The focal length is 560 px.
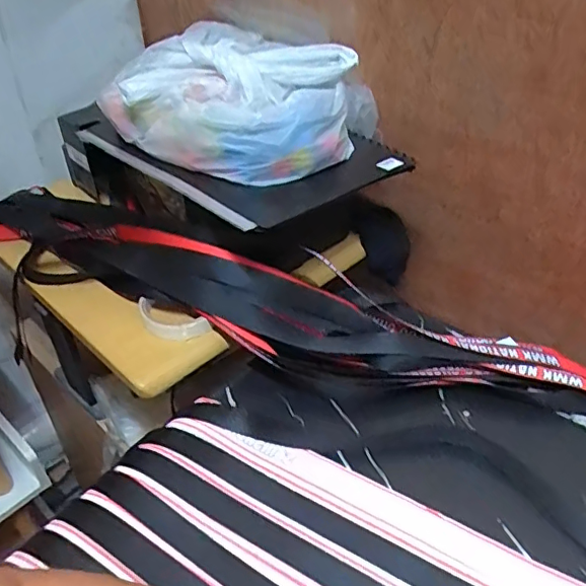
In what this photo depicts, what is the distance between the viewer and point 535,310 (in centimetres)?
71.5

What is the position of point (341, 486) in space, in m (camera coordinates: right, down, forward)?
(0.042, 0.167, 0.487)

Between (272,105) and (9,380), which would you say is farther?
(9,380)

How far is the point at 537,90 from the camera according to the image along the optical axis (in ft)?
1.959

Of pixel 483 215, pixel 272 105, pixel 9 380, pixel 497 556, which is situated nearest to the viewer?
pixel 497 556

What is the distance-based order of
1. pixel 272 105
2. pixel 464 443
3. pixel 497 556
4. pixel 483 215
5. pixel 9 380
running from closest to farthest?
pixel 497 556
pixel 464 443
pixel 272 105
pixel 483 215
pixel 9 380

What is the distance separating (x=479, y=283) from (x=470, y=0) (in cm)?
34.5

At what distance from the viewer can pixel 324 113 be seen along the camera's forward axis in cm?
60.2

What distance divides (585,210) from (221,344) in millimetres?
418

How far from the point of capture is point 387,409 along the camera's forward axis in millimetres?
554

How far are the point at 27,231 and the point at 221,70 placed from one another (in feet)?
1.150

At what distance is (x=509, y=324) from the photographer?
2.481ft

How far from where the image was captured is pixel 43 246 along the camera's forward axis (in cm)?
71.5

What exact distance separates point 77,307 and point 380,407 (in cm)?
36.0

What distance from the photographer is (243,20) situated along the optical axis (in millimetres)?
779

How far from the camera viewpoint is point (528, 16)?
0.576 metres

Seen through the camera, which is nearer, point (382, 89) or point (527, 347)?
point (527, 347)

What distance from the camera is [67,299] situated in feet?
2.181

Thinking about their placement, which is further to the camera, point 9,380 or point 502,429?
point 9,380

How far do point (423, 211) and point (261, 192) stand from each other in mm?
267

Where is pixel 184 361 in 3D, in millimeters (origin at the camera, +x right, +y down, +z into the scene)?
(-109, 68, 565)

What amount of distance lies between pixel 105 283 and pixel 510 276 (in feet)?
1.647

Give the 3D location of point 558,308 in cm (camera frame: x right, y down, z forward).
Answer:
(32.4, 1.9, 69.0)
